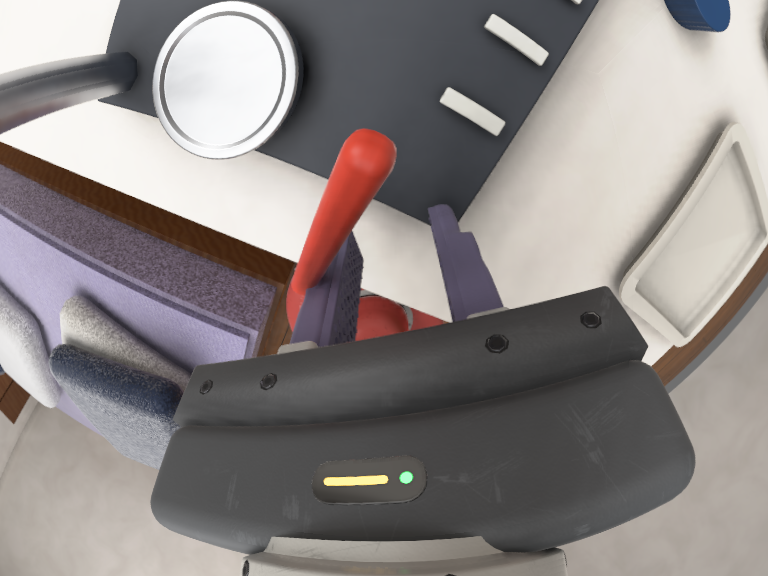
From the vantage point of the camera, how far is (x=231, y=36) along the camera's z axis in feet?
0.291

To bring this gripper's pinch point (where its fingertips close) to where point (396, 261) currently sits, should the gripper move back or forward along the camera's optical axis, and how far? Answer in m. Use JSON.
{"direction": "forward", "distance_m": 0.049}

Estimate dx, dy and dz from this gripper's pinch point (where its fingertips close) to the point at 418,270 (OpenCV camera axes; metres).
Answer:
(0.017, 0.014, 0.053)

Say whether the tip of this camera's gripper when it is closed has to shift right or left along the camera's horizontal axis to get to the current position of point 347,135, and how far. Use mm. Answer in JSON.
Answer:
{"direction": "left", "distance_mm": 21}

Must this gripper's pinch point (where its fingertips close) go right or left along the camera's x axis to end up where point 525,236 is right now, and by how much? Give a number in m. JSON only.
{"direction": "right", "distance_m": 0.085}

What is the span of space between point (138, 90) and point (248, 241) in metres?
0.118

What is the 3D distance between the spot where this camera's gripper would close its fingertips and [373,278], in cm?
6.1

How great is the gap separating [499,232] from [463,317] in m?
0.121

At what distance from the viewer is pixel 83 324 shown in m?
0.645

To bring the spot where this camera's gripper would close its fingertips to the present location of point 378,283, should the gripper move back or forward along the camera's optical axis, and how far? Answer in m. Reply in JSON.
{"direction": "forward", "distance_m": 0.060}

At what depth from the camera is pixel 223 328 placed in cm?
77.8

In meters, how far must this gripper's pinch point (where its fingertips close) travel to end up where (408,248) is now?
0.044

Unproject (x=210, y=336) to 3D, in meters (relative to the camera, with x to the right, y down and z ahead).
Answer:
(-0.486, 0.136, 0.791)

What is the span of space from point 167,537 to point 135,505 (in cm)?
46.1

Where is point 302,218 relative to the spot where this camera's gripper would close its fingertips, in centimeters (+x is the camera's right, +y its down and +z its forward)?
(-5.3, -1.6, 3.1)

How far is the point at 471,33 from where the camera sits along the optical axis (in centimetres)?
10.0

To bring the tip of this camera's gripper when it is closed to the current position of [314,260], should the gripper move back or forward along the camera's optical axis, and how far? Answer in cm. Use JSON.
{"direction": "back", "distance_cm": 6.0}

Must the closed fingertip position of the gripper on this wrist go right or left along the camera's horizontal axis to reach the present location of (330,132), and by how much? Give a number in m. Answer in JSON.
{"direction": "left", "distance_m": 0.029}

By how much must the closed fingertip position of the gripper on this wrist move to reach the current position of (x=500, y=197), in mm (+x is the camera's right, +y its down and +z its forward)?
(63, -27, 21)

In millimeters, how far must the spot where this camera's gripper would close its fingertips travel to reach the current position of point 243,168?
97
